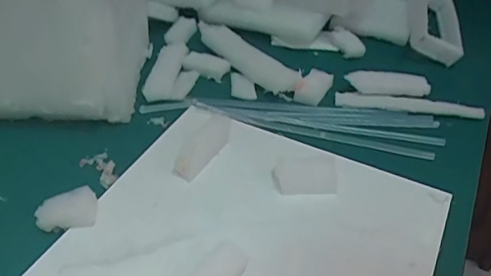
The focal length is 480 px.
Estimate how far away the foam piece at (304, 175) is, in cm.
47.8
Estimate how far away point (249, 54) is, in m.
0.625
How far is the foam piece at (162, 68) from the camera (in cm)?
62.6
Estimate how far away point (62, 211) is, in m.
0.418
